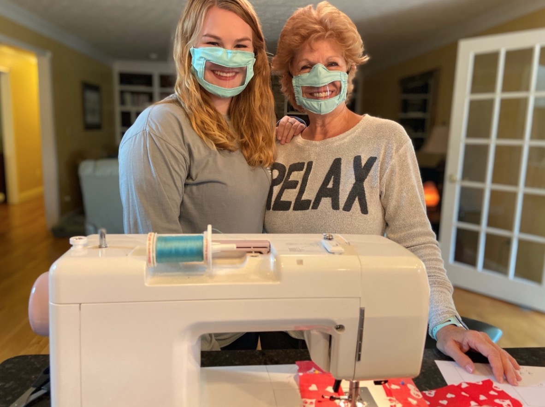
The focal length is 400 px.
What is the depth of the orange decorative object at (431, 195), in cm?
374.8
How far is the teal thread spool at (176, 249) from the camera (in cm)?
58.7
